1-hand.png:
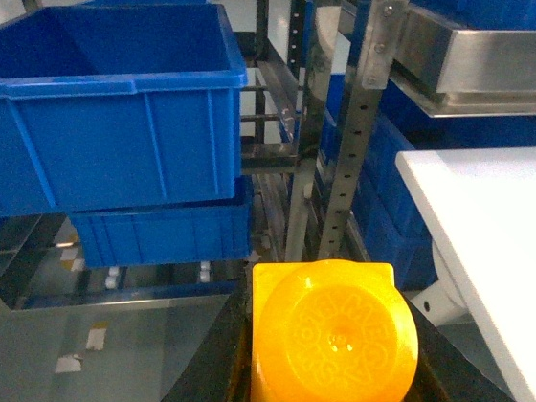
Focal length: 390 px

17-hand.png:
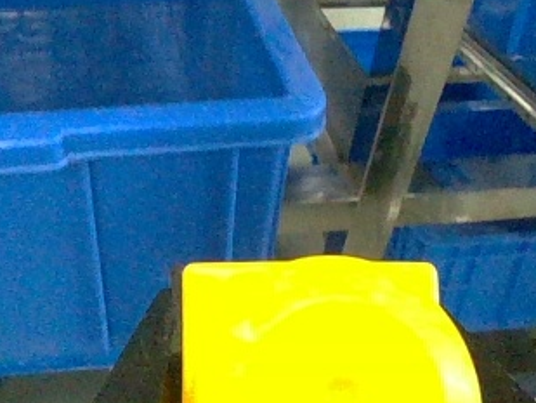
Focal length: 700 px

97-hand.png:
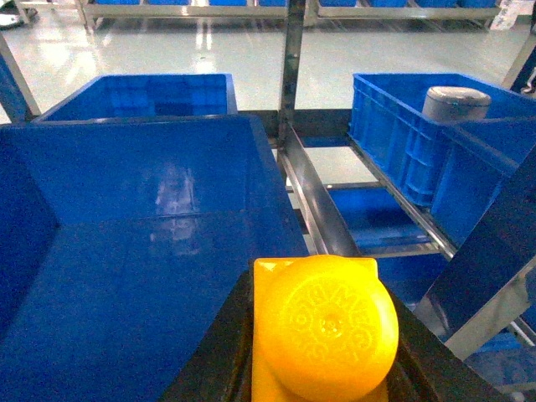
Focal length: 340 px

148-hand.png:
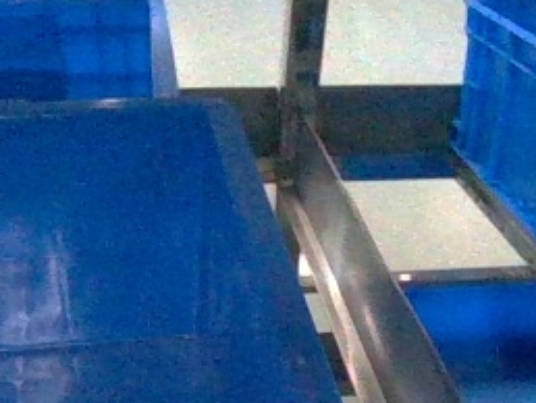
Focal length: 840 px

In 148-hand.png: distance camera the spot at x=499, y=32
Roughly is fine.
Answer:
Approximately 885 mm.
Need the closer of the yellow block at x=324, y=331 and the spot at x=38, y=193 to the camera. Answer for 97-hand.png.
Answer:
The yellow block at x=324, y=331.
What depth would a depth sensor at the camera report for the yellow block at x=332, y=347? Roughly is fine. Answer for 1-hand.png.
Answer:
Approximately 66 mm.
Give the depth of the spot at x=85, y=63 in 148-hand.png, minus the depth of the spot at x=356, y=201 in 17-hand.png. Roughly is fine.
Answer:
385 mm.
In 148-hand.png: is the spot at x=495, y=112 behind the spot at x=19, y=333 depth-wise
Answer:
Yes.
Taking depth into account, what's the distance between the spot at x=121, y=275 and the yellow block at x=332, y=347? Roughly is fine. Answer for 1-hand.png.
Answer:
Approximately 1007 mm.
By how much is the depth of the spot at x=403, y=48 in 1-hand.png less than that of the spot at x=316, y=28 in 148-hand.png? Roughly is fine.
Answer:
391 mm.
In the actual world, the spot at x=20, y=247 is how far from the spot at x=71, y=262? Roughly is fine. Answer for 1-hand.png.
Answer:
Approximately 360 mm.
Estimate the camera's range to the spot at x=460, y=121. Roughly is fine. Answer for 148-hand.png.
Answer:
Approximately 994 mm.
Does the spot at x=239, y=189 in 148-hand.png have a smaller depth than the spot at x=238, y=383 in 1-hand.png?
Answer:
No.
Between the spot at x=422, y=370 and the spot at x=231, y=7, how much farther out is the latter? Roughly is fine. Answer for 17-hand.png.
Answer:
Approximately 361 mm.
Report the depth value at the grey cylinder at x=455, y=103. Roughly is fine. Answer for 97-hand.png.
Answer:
Approximately 779 mm.
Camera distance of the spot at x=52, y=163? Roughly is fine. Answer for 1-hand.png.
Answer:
Approximately 447 mm.
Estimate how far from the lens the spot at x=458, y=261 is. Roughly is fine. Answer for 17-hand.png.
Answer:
Approximately 883 mm.
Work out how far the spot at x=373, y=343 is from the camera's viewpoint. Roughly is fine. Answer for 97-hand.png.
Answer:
Approximately 63 mm.
